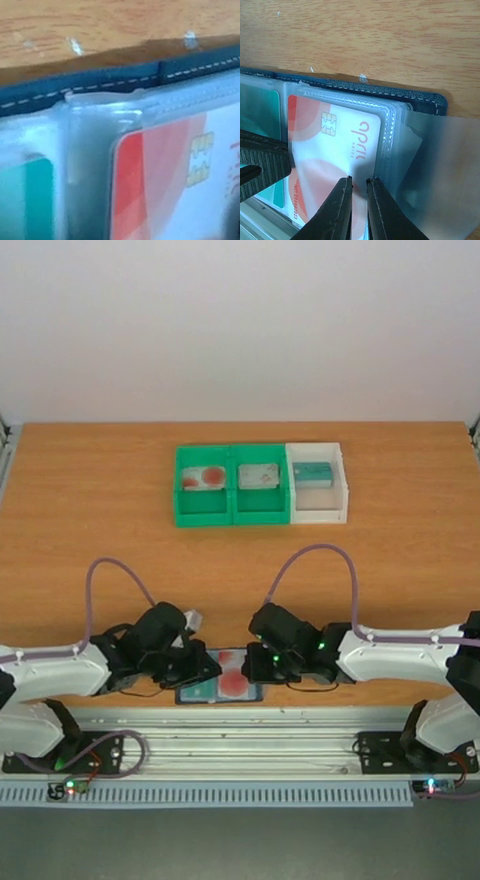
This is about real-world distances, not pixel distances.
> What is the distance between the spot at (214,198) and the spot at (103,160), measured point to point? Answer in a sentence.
The actual distance between the spot at (214,198) and the spot at (103,160) is close to 4.0 cm.
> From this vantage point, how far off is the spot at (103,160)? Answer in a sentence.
The spot at (103,160) has a depth from the camera of 8.5 cm.
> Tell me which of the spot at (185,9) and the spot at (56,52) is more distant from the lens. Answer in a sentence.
Between the spot at (185,9) and the spot at (56,52), the one lying at greater depth is the spot at (185,9).
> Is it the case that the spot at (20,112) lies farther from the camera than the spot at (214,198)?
No
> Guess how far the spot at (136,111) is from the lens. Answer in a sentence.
The camera is separated from the spot at (136,111) by 8.7 cm.
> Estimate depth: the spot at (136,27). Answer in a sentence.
The range from the camera to the spot at (136,27) is 9.8 cm.
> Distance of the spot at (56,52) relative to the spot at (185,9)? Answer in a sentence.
The 3D distance between the spot at (185,9) and the spot at (56,52) comes to 3.6 cm.
